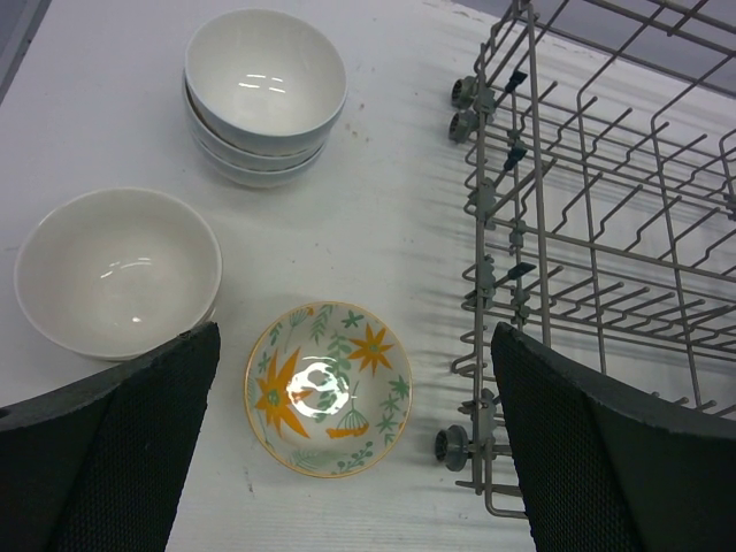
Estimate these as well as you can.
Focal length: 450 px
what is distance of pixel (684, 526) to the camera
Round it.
2in.
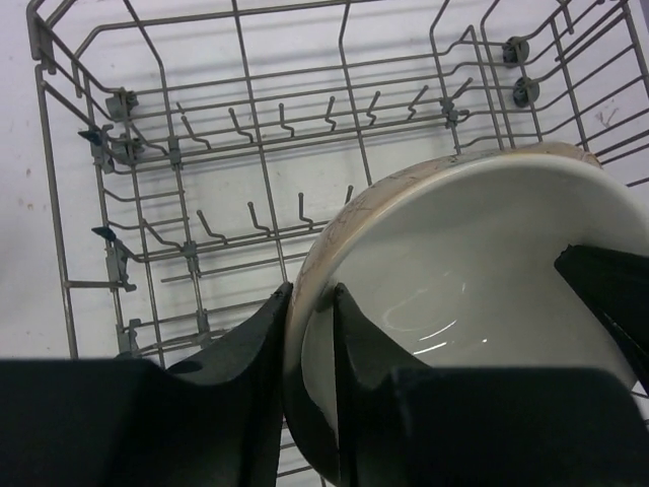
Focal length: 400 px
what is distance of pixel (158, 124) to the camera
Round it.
17in.
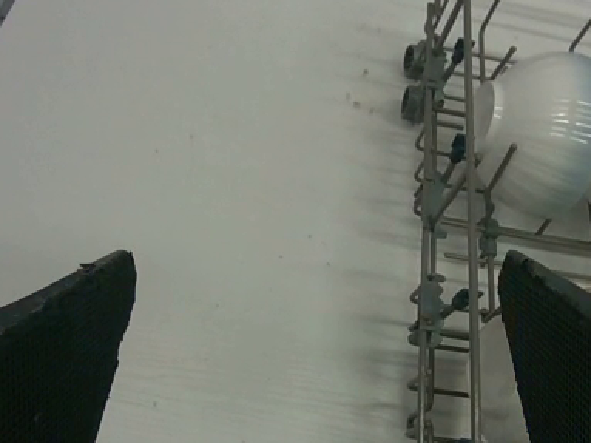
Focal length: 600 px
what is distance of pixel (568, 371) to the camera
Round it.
4in.
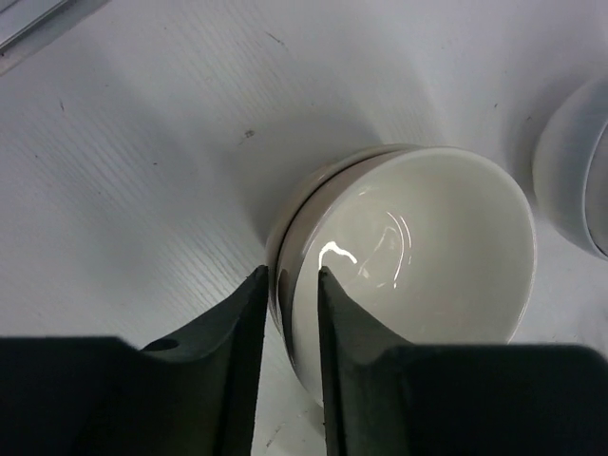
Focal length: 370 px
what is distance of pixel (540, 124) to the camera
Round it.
10in.
